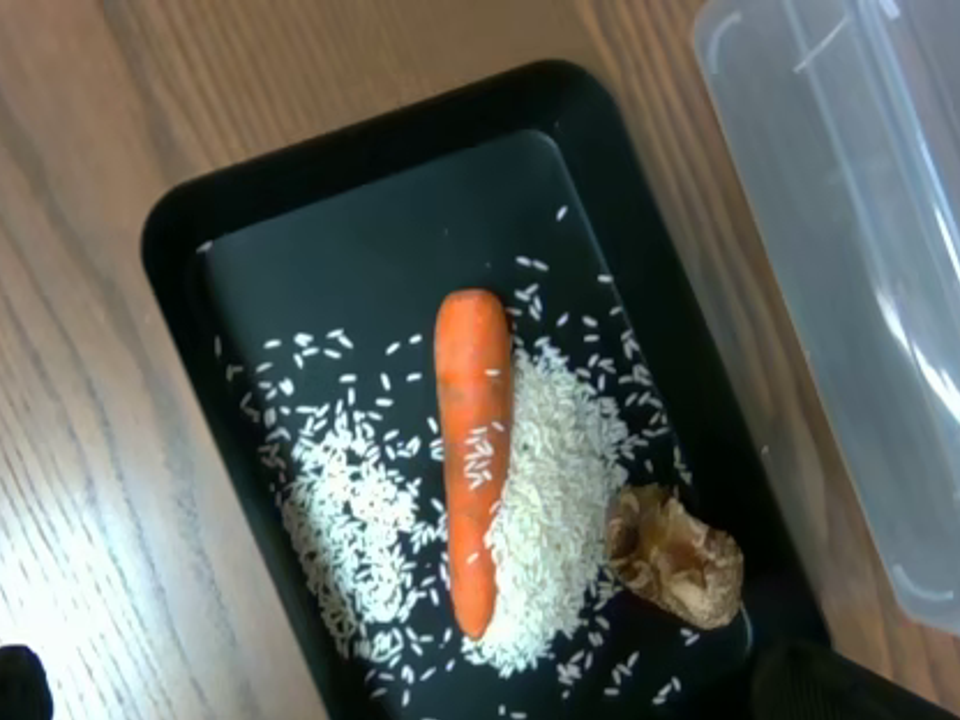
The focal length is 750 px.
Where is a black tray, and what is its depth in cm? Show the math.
Pixel: (391, 215)
Endpoints: (264, 555), (721, 368)
Span in pixels = √((721 - 264)² + (555 - 368)²) = 494 px
True span ≈ 19.4 cm
Distance = focal length × true span / span in pixels = 750 × 19.4 / 494 = 29.5 cm
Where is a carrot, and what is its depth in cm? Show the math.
Pixel: (474, 338)
Endpoints: (469, 289), (488, 623)
Span in pixels = √((488 - 469)² + (623 - 289)²) = 335 px
True span ≈ 13.1 cm
Distance = focal length × true span / span in pixels = 750 × 13.1 / 335 = 29.3 cm
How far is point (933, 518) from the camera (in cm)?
29.3
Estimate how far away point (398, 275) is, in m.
0.309
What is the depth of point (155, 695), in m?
0.292
